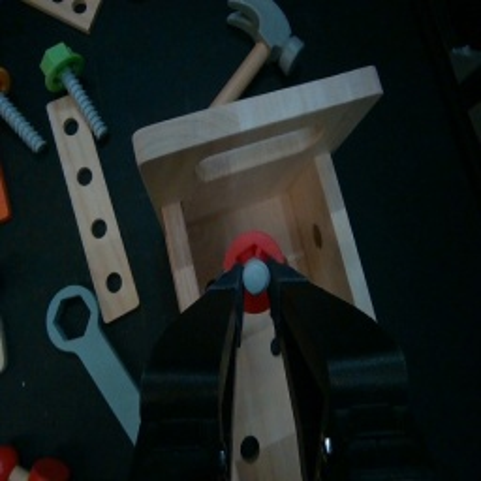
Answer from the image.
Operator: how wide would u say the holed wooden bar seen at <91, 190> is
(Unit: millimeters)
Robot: Somewhere near 29 millimeters.
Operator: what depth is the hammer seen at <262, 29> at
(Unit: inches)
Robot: About 10.2 inches from the camera.
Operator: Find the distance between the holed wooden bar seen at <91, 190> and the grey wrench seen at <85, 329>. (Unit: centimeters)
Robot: roughly 8.5 centimeters
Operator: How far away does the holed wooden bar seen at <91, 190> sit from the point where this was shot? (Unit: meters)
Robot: Approximately 0.244 meters.
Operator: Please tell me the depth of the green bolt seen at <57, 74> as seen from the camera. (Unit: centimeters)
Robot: It's 24.2 centimeters away.
